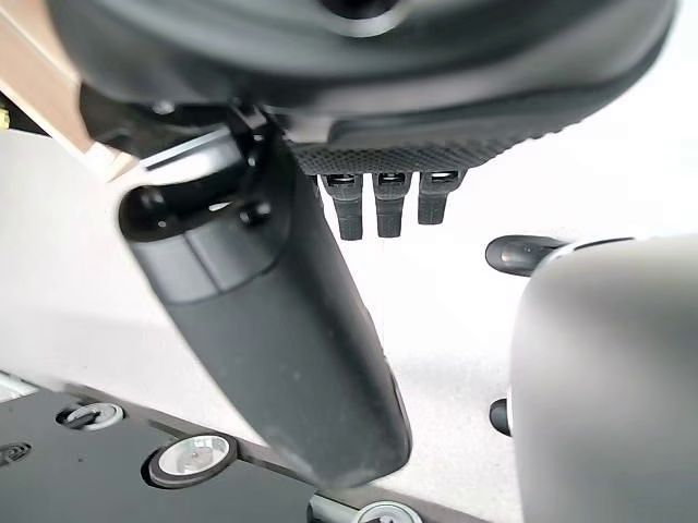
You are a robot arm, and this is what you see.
depth of point (x=663, y=450)
A rough figure will do. -> 3 inches.
What is the distance between the camera and point (x=163, y=343)? A rough figure will do. -> 34 inches.
quick check: point (x=406, y=494) or point (x=526, y=130) closer to cam? -> Point (x=526, y=130).
Compare the depth of point (x=421, y=489) and point (x=629, y=424); which is closer to the camera? -> Point (x=629, y=424).
How far into the scene is point (x=425, y=94), counting from the camera? A rough figure will do. -> 2 inches.
